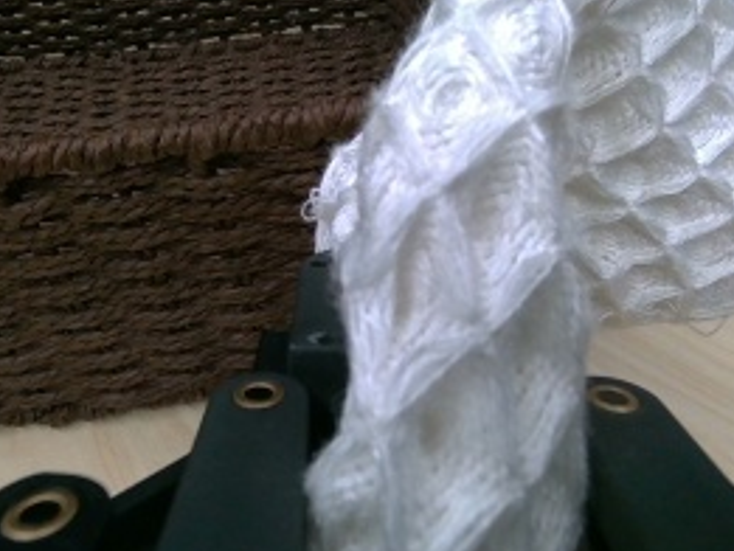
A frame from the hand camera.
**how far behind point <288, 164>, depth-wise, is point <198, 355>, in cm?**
Point <198, 355> is farther by 5.4cm.

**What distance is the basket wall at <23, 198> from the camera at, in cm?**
It's about 15.1cm away.

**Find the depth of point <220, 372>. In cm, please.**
Its depth is about 21.9cm.

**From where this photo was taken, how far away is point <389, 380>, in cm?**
Approximately 6.1cm.

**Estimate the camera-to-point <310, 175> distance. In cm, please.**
Looks like 16.0cm.

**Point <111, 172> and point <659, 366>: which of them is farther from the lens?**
Point <659, 366>, it's more distant.

